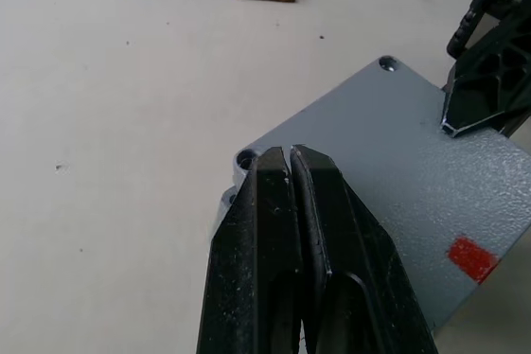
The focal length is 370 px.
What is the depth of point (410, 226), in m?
0.106
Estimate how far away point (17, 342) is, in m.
0.128
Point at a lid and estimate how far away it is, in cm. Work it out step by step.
Location: (441, 214)
Endpoints: (328, 92), (498, 260)
Apparent span = √((498 − 328)² + (260 − 92)²) = 239 px
Actual span ≈ 7.1 cm
Distance from the camera = focal length × actual span / apparent span = 370 × 7.1 / 239 = 11.0 cm
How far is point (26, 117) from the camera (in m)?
0.181
